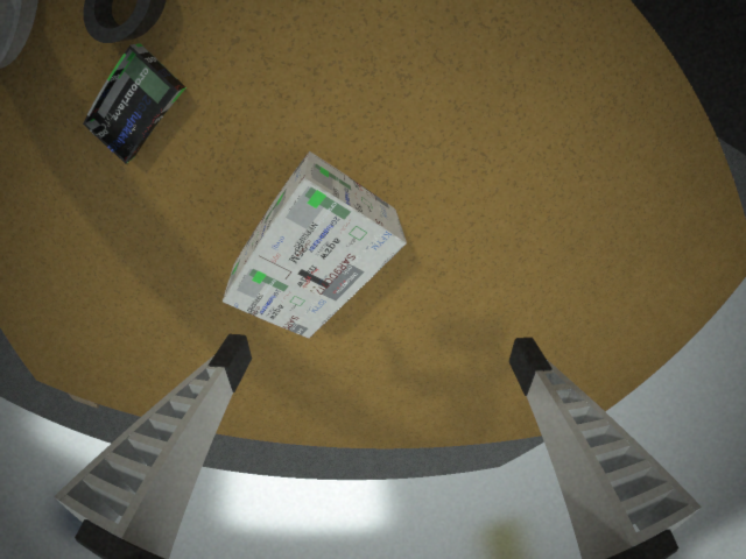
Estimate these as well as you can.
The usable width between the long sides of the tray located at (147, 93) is 4.3 cm.
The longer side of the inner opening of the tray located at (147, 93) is 6.0 cm.
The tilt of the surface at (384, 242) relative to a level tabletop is 0 degrees.
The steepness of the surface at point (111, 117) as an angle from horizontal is 0 degrees.
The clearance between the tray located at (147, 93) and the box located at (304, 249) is 9.0 cm.
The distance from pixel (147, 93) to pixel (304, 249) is 14.6 cm.
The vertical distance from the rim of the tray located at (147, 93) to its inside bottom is 1.1 cm.
